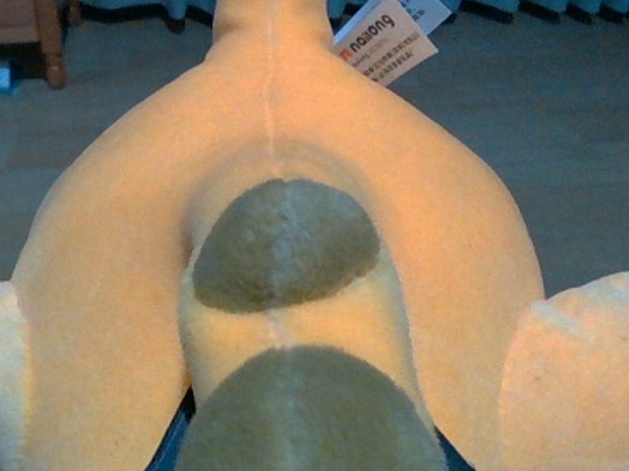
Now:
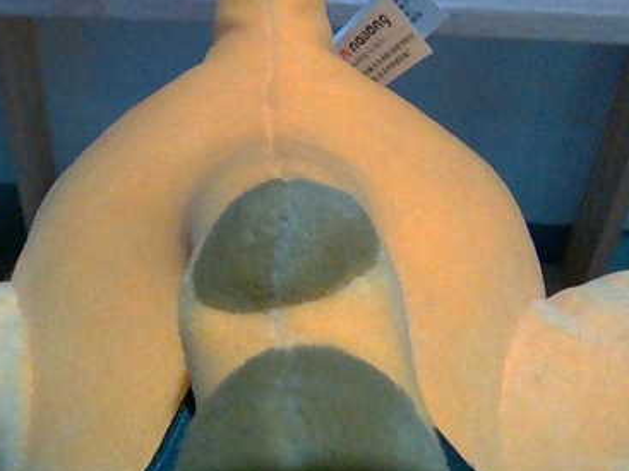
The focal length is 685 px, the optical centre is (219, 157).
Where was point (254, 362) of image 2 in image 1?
on the gripper
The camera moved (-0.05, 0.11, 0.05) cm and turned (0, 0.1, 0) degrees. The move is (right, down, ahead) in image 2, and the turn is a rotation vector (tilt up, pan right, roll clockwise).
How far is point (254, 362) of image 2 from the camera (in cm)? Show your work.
Same point in image 1: it moves with the camera, so can't triangulate
Depth ≈ 7.0 cm
